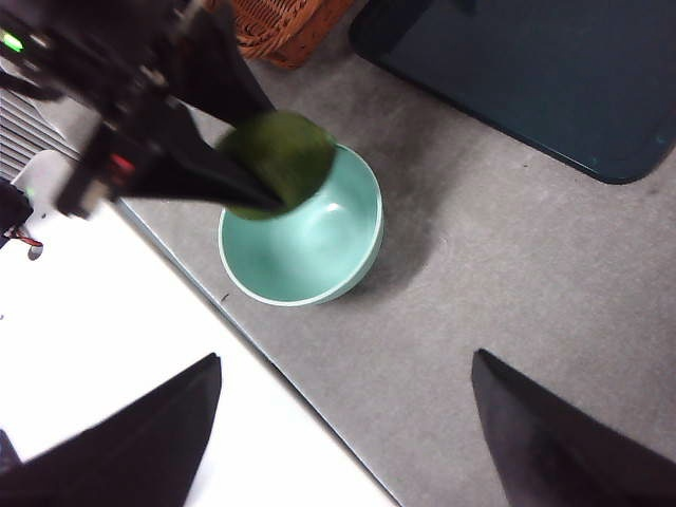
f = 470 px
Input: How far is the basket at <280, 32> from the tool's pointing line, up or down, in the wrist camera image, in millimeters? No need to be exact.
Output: up: 97mm
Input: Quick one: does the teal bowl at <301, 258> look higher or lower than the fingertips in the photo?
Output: higher
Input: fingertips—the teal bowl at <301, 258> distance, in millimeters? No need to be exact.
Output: 249mm
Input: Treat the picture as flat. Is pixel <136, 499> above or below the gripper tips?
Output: below
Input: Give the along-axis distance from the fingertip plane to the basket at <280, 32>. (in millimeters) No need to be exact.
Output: 298mm
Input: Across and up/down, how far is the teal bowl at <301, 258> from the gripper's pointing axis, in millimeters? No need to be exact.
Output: left: 35mm and down: 66mm
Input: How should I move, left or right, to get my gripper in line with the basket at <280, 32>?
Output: left
